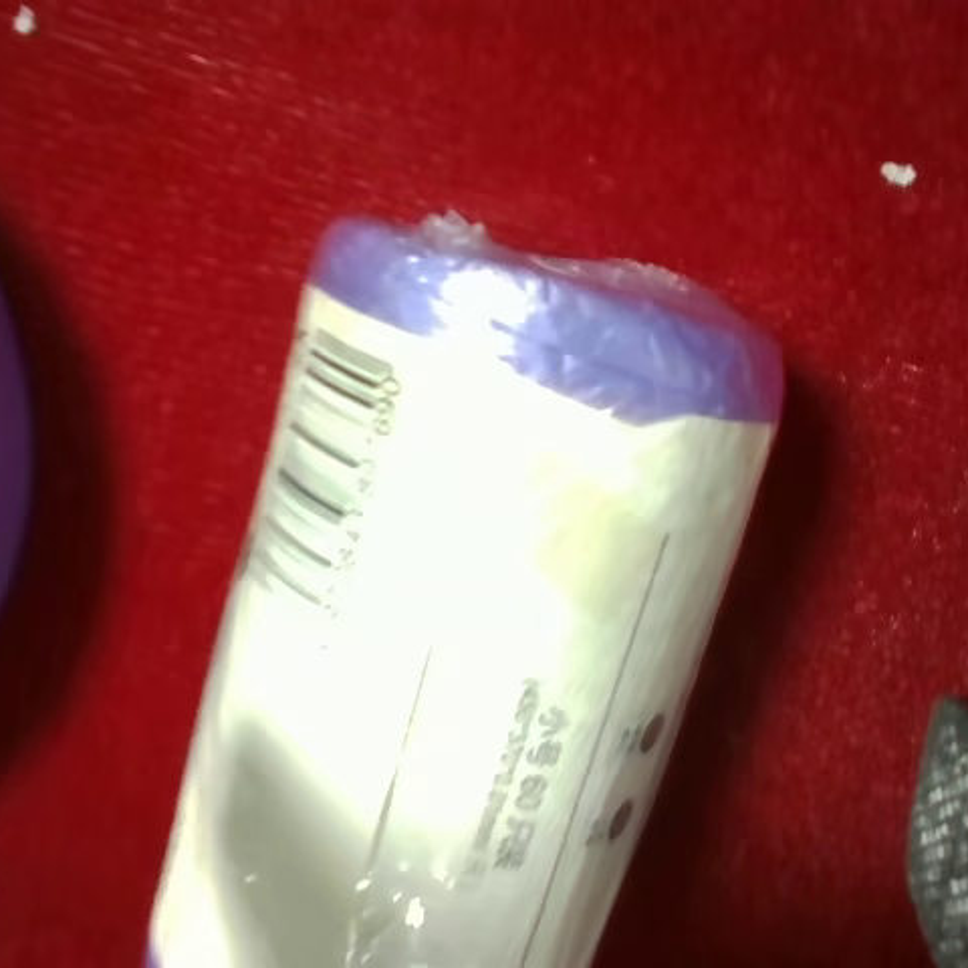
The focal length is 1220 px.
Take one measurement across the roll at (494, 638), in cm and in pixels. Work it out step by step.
Real span ≈ 6.1 cm
Endpoints: (238, 574), (690, 687)
Apparent span = sqrt((690 - 238)^2 + (687 - 574)^2) = 466 px
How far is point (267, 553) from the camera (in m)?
0.16
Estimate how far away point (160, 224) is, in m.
0.21
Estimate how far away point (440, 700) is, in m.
0.14
